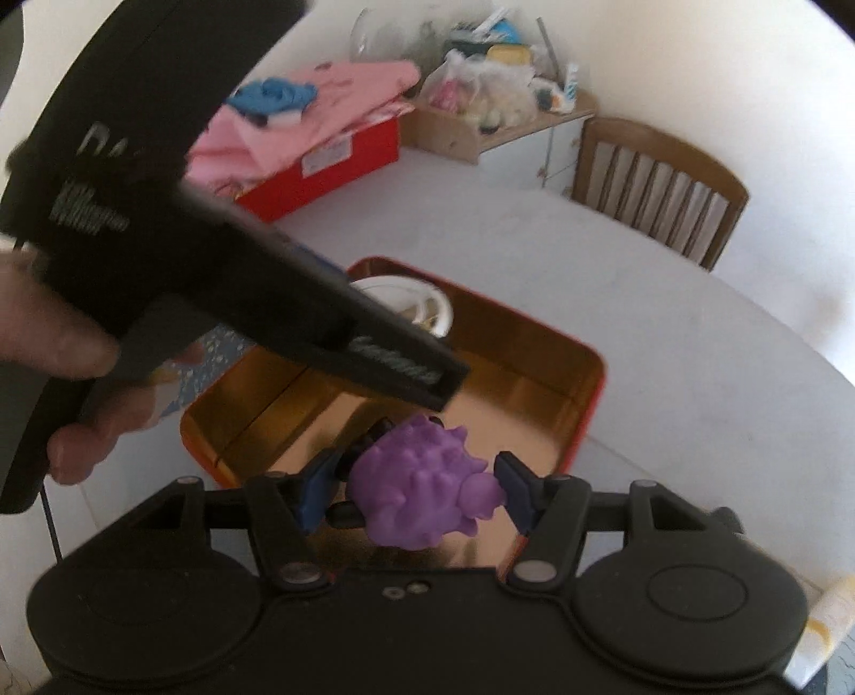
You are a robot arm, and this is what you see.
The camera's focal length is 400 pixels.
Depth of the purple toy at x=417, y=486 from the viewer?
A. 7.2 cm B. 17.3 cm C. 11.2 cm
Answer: C
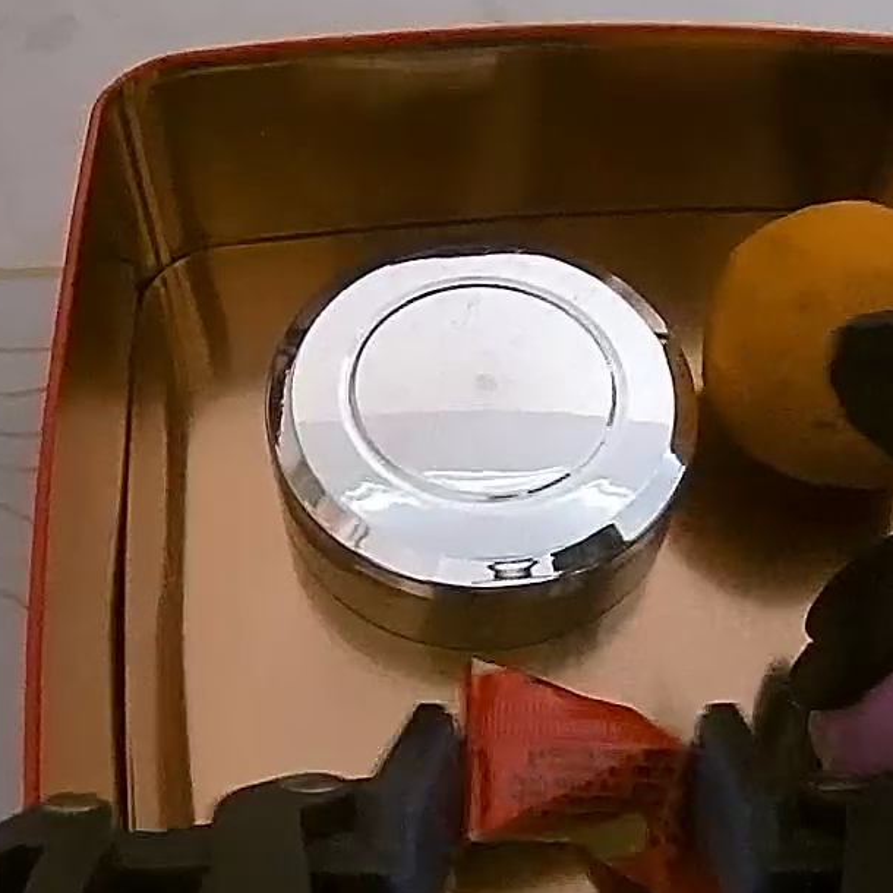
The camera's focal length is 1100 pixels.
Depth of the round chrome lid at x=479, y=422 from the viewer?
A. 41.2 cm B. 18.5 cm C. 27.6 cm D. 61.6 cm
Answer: B
